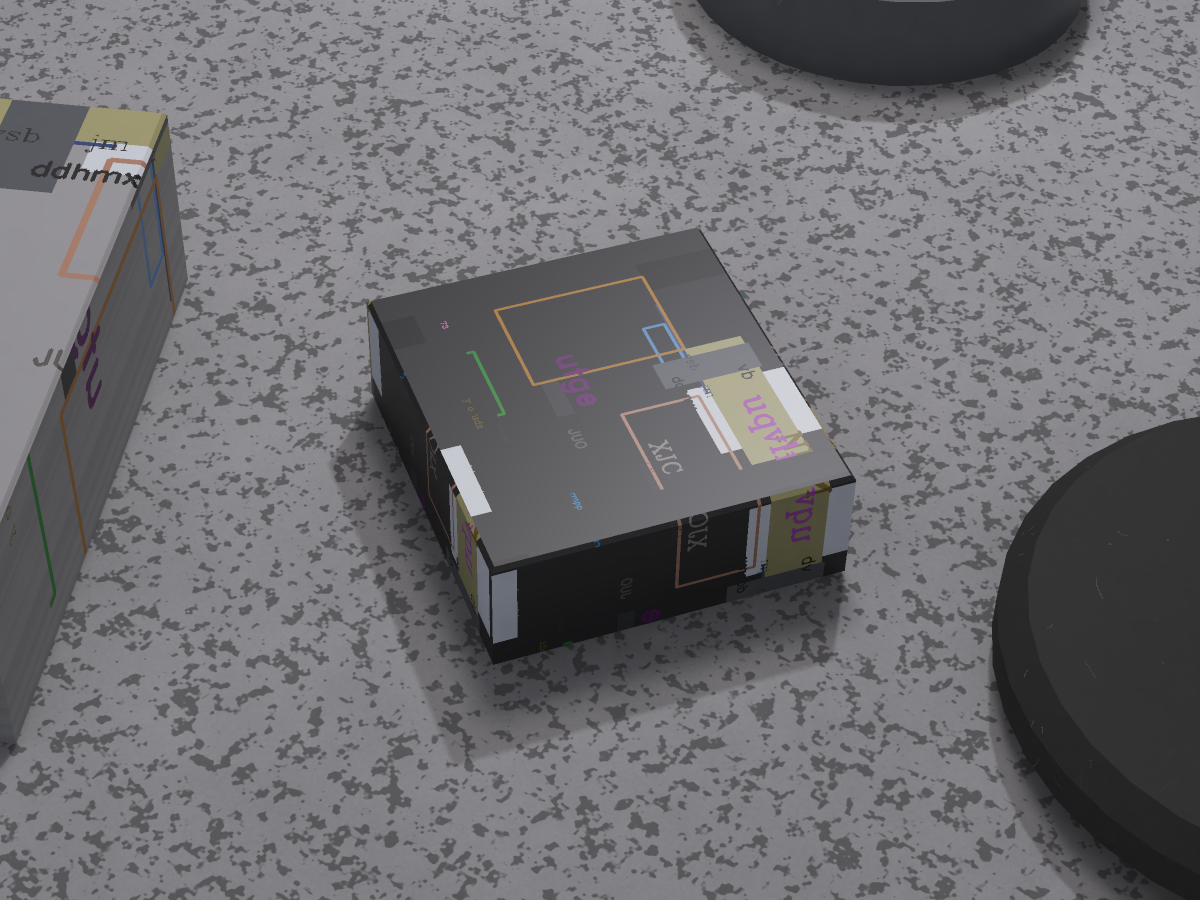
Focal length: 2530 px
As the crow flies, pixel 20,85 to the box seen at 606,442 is 20.4 cm.
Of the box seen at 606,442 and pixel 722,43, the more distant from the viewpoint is pixel 722,43.
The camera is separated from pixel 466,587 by 48.0 cm.
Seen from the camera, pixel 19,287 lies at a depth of 47.9 cm.
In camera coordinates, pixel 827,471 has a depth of 47.5 cm.
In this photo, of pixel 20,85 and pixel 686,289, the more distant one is pixel 20,85.
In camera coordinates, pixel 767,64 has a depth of 61.3 cm.
